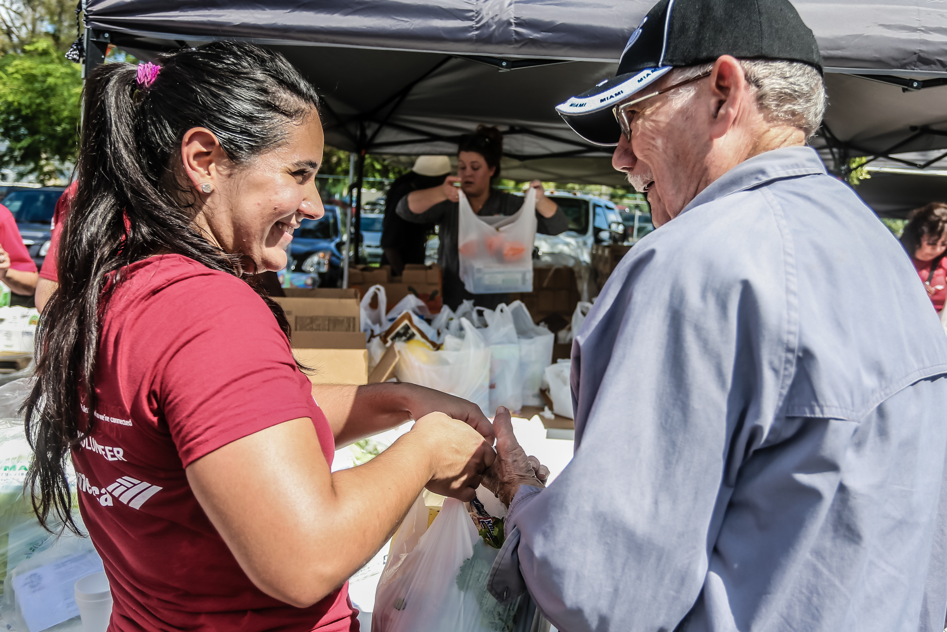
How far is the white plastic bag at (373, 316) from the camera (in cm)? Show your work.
Edges: (370, 286), (375, 335)
Actual size ≈ 30.7 cm
Size in the image = √((375 - 370)² + (335 - 286)²) = 49 px
Focal length ≈ 620 px
Depth = focal length · actual size / size in the image = 620 · 30.7 / 49 = 388.4 cm
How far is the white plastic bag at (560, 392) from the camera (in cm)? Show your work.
Edges: (560, 359), (563, 416)
Actual size ≈ 32.3 cm
Size in the image = √((563 - 560)² + (416 - 359)²) = 57 px
Depth = focal length · actual size / size in the image = 620 · 32.3 / 57 = 351.3 cm
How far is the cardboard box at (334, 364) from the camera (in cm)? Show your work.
Edges: (294, 357), (367, 357)
Actual size ≈ 35.2 cm
Size in the image = 367 - 294 = 73 px
Depth = focal length · actual size / size in the image = 620 · 35.2 / 73 = 299.0 cm
